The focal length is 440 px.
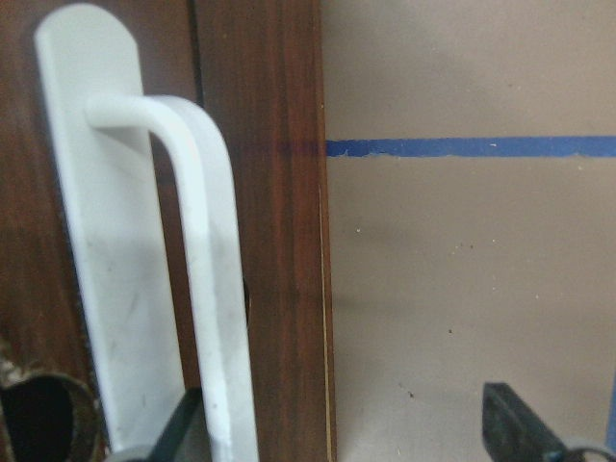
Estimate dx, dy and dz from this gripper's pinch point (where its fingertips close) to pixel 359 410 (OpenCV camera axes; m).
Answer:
(0.019, 0.060, 0.133)

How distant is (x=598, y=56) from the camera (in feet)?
0.646

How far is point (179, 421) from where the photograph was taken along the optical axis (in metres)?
0.122

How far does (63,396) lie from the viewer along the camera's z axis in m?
0.111

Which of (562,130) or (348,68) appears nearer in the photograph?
(562,130)

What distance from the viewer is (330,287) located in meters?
0.277

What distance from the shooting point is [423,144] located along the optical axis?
0.236 m

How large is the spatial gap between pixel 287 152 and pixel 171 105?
0.110 meters

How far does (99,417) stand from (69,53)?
0.306 ft

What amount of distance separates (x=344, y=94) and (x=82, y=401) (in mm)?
194

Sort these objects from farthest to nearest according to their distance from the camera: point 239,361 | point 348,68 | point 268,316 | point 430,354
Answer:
point 430,354, point 348,68, point 268,316, point 239,361

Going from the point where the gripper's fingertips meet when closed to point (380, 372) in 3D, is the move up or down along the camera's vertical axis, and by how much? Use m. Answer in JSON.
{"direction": "down", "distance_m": 0.031}

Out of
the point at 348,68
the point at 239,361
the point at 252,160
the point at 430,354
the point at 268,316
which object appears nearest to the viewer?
the point at 239,361

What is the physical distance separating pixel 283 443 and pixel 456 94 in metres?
0.199

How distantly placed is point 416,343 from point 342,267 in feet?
0.207

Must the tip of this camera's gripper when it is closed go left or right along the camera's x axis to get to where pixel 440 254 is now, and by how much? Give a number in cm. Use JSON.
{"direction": "right", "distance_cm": 5.9}

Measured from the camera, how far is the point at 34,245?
0.101 m

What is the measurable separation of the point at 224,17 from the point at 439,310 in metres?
0.187

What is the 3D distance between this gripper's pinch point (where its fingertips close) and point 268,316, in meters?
0.060

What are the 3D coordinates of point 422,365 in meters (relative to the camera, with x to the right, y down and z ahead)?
(0.065, 0.082, 0.267)

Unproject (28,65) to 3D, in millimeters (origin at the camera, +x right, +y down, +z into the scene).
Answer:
(-62, -35, 97)

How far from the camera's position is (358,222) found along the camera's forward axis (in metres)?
0.262

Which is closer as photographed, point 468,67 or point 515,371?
point 468,67

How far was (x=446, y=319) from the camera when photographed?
0.254 metres

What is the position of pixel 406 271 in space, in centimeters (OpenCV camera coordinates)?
(5.4, 2.5, 25.7)

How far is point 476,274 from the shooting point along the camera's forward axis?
0.793ft

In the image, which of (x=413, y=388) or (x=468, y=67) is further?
(x=413, y=388)
